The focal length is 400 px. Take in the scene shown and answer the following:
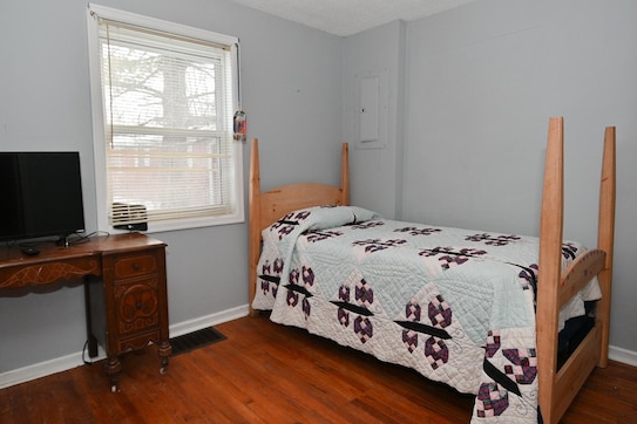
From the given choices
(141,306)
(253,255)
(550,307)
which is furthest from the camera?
(253,255)

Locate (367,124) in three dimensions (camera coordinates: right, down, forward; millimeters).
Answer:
(458, -810, 3688)

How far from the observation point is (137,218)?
105 inches

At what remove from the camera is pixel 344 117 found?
12.8 feet

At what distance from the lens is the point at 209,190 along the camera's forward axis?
307 centimetres

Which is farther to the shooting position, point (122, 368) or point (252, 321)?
point (252, 321)

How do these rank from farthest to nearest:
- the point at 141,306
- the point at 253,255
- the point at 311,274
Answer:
the point at 253,255 > the point at 311,274 > the point at 141,306

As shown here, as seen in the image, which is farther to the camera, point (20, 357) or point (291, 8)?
point (291, 8)

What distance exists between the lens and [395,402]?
2.08 meters

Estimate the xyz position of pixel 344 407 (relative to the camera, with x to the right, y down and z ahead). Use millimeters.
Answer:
(132, 988, 2044)

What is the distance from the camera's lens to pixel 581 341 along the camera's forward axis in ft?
6.97

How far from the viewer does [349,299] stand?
242 centimetres

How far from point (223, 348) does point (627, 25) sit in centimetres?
322

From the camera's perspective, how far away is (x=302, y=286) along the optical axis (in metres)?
2.74

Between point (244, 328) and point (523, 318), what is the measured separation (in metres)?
2.00

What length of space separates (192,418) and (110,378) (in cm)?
57

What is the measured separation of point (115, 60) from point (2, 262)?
1.37 meters

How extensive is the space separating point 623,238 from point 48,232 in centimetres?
334

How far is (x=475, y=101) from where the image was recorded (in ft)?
9.97

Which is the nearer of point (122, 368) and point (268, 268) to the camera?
point (122, 368)

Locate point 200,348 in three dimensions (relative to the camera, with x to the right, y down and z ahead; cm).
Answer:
(-79, 91, 271)

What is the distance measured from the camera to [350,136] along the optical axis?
12.7 feet

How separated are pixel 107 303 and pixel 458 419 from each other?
6.10 feet
